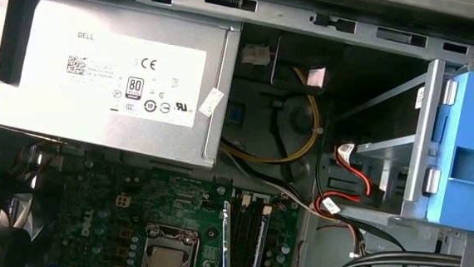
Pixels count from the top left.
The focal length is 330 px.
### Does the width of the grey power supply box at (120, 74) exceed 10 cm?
no

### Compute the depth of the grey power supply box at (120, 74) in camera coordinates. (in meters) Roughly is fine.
0.18 m

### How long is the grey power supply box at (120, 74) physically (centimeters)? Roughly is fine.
11 cm

